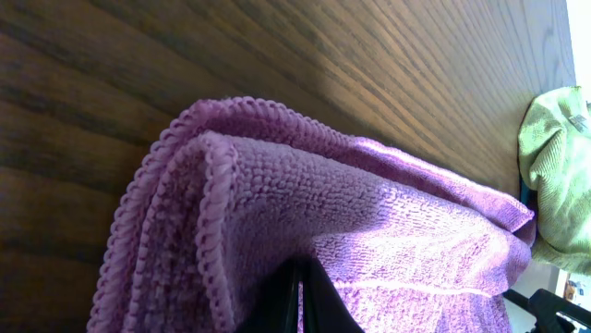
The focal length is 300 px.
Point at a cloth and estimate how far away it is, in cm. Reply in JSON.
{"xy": [555, 143], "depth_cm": 28.0}
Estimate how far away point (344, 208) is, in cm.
9.3
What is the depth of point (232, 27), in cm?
7.5
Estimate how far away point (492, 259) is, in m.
0.21
